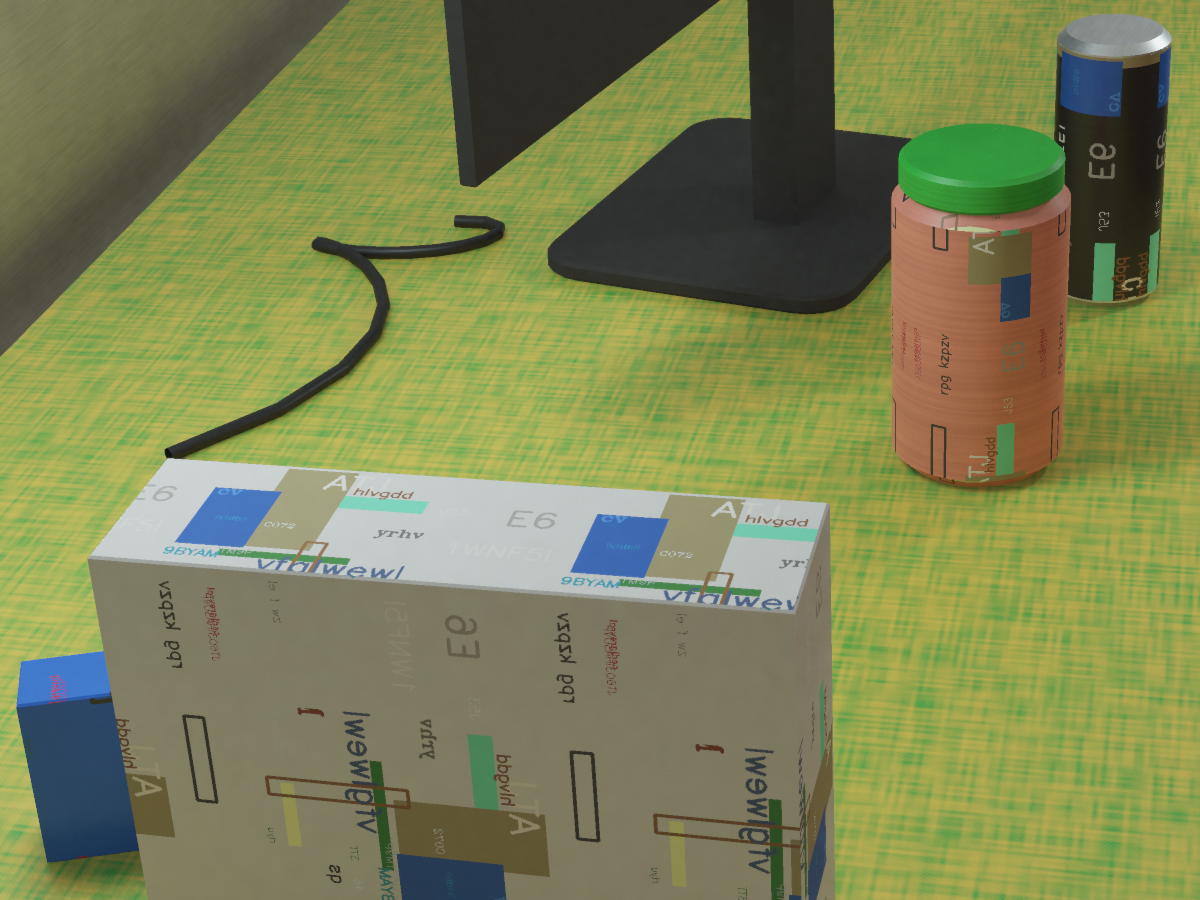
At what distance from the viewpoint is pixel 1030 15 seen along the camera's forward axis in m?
1.608

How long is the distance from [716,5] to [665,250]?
0.425 m

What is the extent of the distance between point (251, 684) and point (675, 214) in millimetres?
627

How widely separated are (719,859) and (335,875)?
12.4 centimetres

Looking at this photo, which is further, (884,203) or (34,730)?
(884,203)

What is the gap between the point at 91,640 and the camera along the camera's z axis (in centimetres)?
100.1

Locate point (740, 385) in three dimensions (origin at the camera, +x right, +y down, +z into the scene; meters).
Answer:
(0.066, -0.030, 1.168)

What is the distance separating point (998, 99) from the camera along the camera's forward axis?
1.478 metres

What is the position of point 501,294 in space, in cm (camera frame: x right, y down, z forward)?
(-5.0, -7.9, 127.3)

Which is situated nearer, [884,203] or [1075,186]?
[1075,186]

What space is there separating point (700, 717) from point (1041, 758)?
0.733 ft

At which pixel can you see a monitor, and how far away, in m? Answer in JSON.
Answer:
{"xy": [703, 176], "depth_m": 1.371}

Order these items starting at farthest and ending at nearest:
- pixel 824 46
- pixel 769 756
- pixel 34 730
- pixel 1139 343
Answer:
pixel 824 46 > pixel 1139 343 > pixel 34 730 > pixel 769 756

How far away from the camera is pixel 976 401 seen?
1.045 m

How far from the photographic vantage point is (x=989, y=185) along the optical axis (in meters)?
1.002

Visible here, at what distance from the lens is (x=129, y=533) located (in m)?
0.751

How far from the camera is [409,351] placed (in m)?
1.220

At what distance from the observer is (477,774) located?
0.745m
